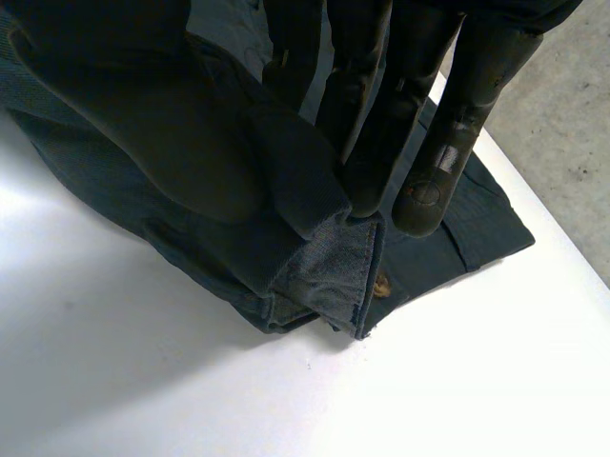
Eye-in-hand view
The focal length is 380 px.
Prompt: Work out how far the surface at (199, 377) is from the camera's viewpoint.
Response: 13.8 centimeters

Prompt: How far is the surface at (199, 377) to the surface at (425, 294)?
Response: 16.8 centimeters

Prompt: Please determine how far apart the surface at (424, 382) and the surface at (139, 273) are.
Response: 16.0 centimeters

